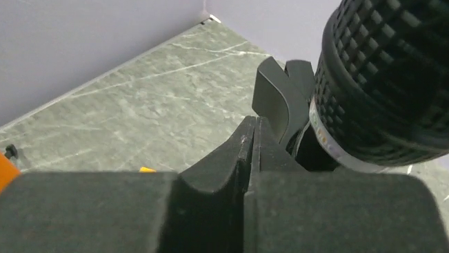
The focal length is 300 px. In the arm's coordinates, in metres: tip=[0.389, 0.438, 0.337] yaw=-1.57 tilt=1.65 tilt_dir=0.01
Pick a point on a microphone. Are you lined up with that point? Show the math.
Microphone: at (434, 68)
Spot straight below the gripper: below the image
Gap right in the image ≈ 0.039 m
Gap up in the image ≈ -0.039 m, after correcting for the viewing angle (in raw pixels, the point is above the landing spot)
Image right, in the arm's axes = (cos(yaw), sin(yaw)) = (cos(-1.57), sin(-1.57)) = (0.001, -1.000)
Image up, in the arm's axes = (-sin(yaw), cos(yaw)) = (1.000, 0.001)
Move = gap right × image right + gap up × image up = 0.039 × (0.001, -1.000) + (-0.039) × (1.000, 0.001) = (-0.039, -0.039) m
Goal = tip + move = (0.389, 0.438) + (-0.039, -0.039) = (0.350, 0.399) m
Length of the move = √((-0.039)² + (-0.039)²) = 0.055 m
Lined up (within 0.02 m)? 0.055 ≥ 0.02, so no
